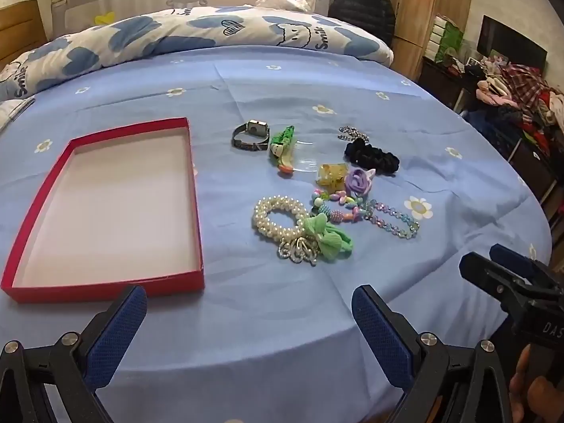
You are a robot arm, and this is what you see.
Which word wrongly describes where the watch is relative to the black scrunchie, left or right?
right

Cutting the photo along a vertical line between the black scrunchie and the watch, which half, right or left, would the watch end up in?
left

